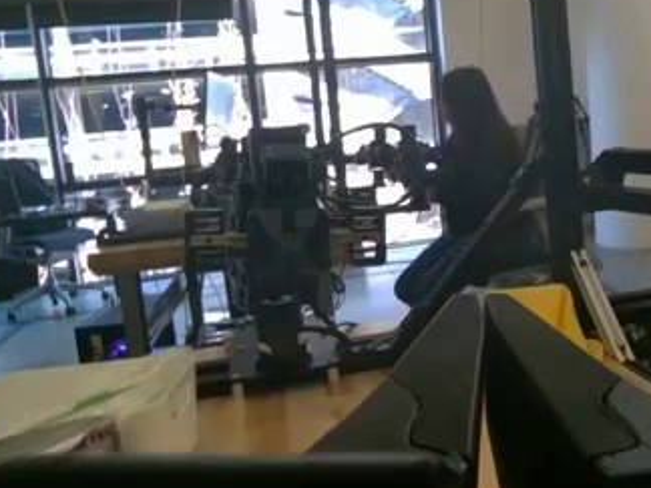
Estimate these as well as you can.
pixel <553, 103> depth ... 29 in
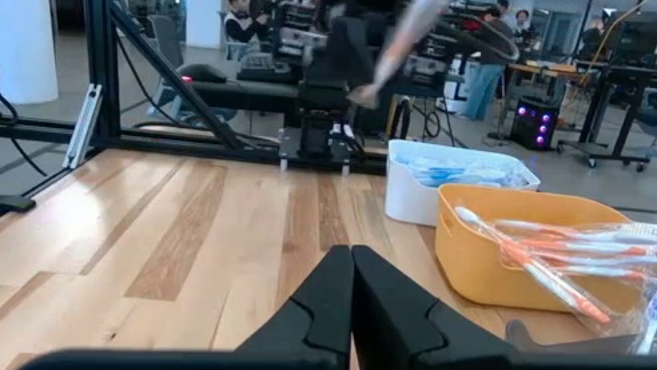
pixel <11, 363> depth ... 11 in
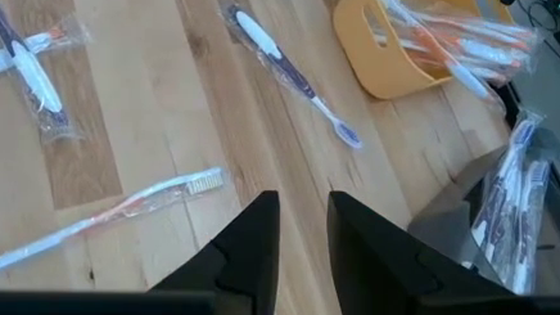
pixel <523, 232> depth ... 16 in
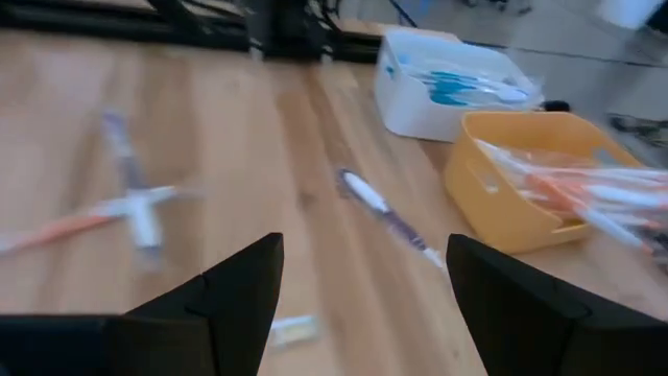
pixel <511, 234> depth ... 12 in
